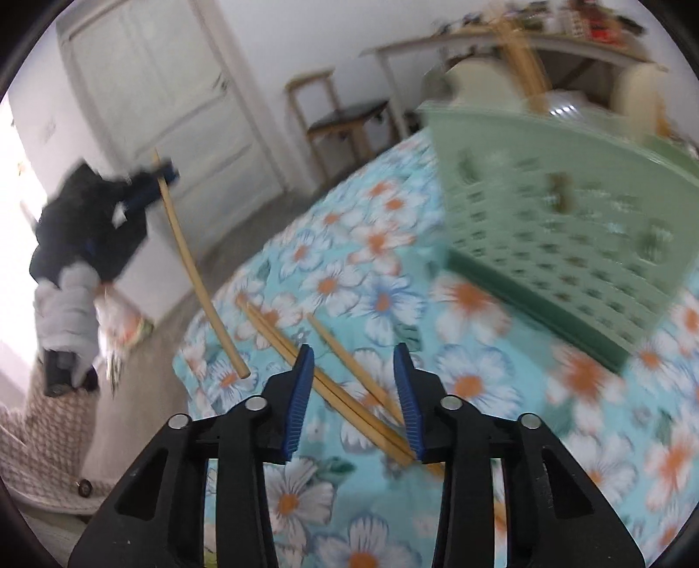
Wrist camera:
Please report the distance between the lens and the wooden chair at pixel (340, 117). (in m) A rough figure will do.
1.17 m
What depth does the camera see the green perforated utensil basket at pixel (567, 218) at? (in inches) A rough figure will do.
4 in
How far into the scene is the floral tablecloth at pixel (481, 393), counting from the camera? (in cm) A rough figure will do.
15 cm
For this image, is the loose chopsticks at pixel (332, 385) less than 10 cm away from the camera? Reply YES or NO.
NO
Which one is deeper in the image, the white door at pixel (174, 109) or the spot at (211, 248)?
the spot at (211, 248)
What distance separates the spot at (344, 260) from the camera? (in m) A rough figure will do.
0.27 m
